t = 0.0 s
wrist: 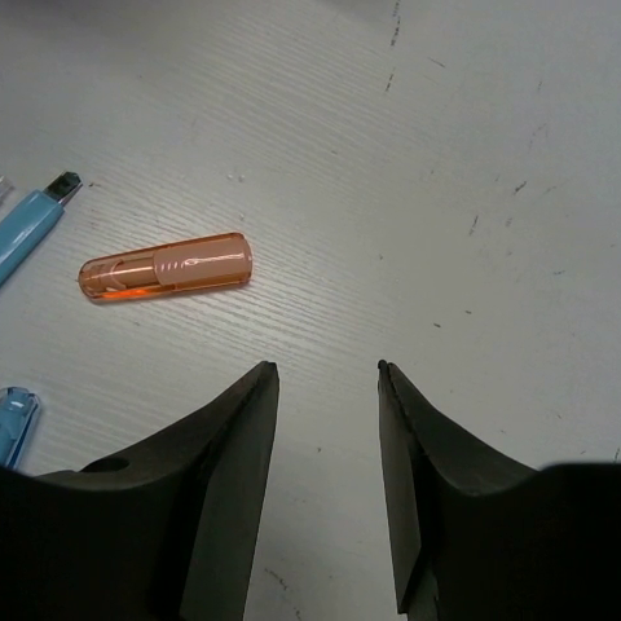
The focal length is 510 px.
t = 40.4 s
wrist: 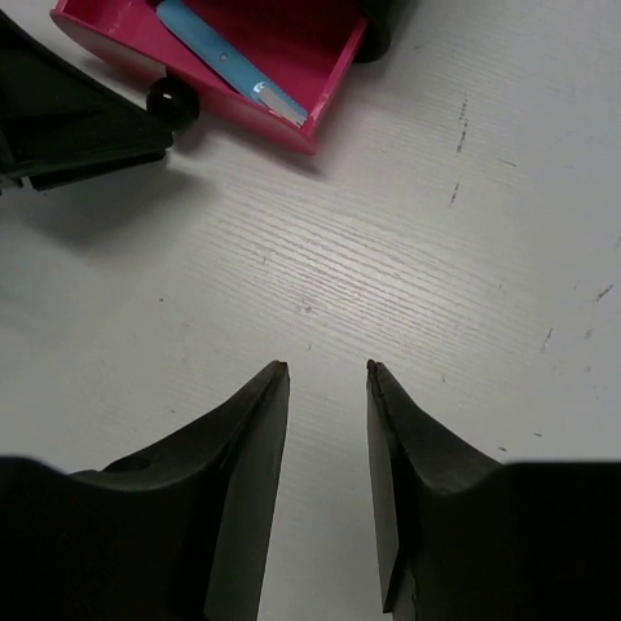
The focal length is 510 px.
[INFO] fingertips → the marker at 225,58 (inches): 9.6
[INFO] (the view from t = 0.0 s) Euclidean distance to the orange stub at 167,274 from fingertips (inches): 5.6
